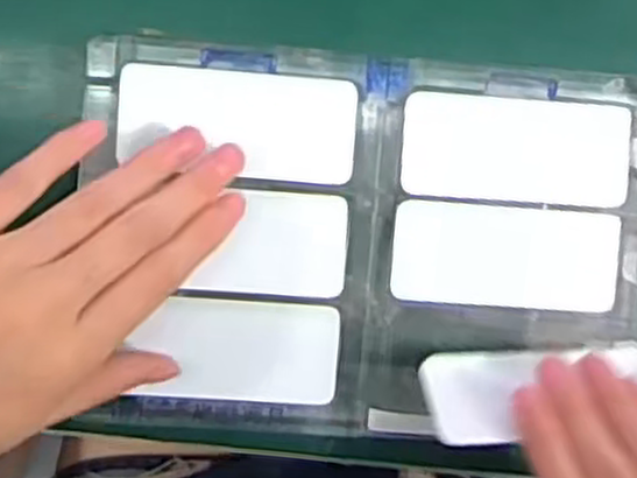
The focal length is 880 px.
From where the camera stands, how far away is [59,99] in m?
0.325

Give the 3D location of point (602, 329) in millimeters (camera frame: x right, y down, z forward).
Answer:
(106, 34, 334)

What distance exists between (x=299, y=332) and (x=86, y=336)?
85 mm

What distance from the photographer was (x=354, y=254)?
1.035 feet

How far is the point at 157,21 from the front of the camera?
32.7cm

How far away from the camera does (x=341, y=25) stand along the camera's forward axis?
0.335m

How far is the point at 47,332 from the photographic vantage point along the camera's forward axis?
0.252 meters

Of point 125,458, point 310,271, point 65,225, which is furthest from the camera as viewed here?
point 125,458

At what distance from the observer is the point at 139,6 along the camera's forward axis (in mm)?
325

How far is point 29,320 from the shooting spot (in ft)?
0.817

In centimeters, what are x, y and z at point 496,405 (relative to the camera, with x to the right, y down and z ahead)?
(5.9, 5.5, 29.5)

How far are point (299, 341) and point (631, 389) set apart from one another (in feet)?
0.371

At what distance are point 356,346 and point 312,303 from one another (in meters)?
0.023

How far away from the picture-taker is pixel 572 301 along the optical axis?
12.99 inches

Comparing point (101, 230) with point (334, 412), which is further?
point (334, 412)

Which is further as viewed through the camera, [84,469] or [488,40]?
[84,469]

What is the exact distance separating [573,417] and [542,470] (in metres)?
0.021

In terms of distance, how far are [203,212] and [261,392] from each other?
0.072 metres

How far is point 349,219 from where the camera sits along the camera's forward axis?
314mm

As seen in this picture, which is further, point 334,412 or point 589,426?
point 334,412

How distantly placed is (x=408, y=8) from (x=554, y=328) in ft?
0.435

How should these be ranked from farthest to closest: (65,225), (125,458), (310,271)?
1. (125,458)
2. (310,271)
3. (65,225)

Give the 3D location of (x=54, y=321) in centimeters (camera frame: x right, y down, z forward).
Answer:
(-7.7, 2.4, 25.3)
